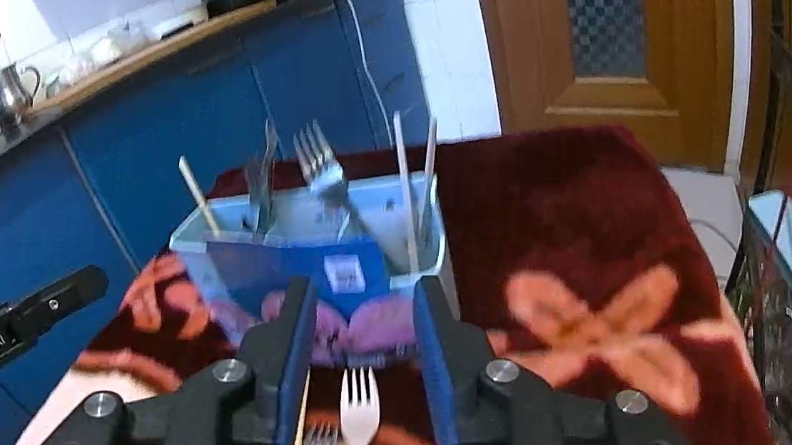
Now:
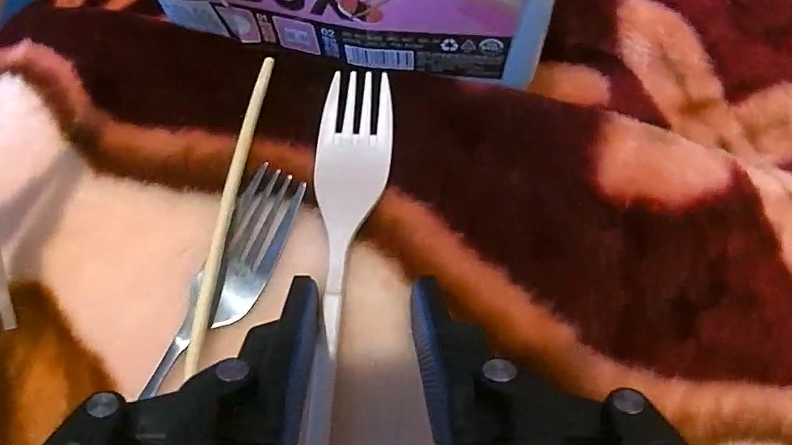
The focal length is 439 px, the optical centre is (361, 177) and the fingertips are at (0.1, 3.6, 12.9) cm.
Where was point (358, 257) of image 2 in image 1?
out of view
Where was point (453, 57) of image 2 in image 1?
[404, 355]
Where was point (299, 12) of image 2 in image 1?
[319, 345]
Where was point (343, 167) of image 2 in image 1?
[355, 420]
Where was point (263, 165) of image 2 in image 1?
[313, 424]
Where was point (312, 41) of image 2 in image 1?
[328, 357]
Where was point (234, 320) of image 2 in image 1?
out of view
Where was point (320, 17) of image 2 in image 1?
[331, 347]
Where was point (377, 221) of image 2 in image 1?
[377, 441]
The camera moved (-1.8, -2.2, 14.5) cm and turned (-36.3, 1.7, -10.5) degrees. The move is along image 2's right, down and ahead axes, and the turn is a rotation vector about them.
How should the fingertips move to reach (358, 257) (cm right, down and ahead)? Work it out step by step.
Match in image 1: out of view, so can't triangulate
Depth ≈ 13.3 cm
Right of the camera = (x - centre x) · depth / focal length = (358 - 361) · 13.3 / 439 = -0.1 cm
Down from the camera = (y - centre y) · depth / focal length = (257 - 177) · 13.3 / 439 = 2.4 cm
Offset = (right, down, depth) - fingertips = (-0.1, 2.4, 13.3) - (0.1, 3.6, 12.9) = (-0.2, -1.2, 0.4) cm
Between the fingers? maybe
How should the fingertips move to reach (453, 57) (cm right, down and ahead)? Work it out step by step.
Match in image 1: (404, 355)
Lens distortion: small
With the camera's turn undone = (404, 355) rotated by (36.3, -1.7, 10.5) degrees = (383, 71)
Parallax in x = 383 - 453 = -70 px
Pixels from centre = 383 - 361 = 22 px
Depth = (focal length · move right - pixels from centre · move ahead) / parallax = (439 · (-1.8) - 22 · 14.5) / (-70) = (-790.2 - 319) / (-70) = -1109.2 / (-70) = 15.8 cm
Right of the camera ≈ 3.5 cm
Down from the camera ≈ -4.6 cm
Offset = (right, down, depth) - fingertips = (3.5, -4.6, 15.8) - (0.1, 3.6, 12.9) = (3.4, -8.2, 2.9) cm
Between the fingers? no
